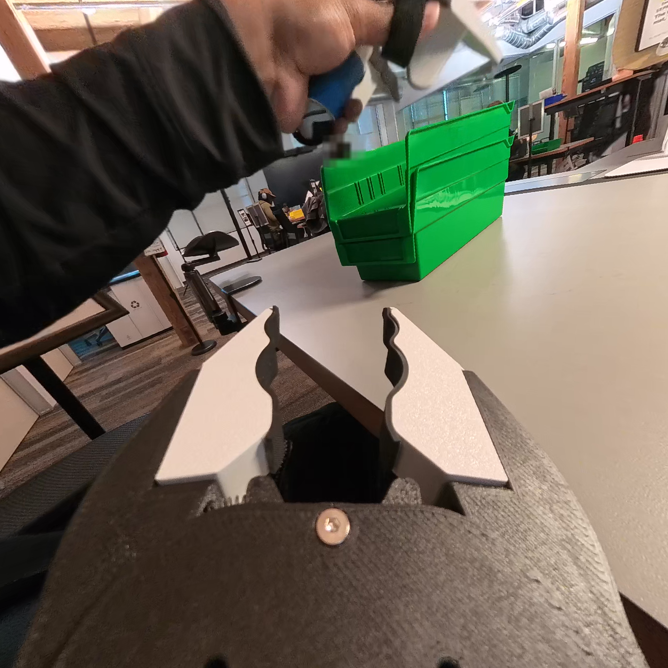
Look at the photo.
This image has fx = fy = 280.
the table near x=542, y=325 vs the nested green bins near x=426, y=216 farther: The nested green bins.
viewer distance to the spot at x=388, y=298: 27.3 cm.
viewer distance to the spot at x=589, y=553: 5.2 cm.
estimated 3D distance, the nested green bins near x=426, y=216 to the spot at x=150, y=127: 22.6 cm.
distance between the spot at x=589, y=553 and the table near x=542, y=325: 15.1 cm.
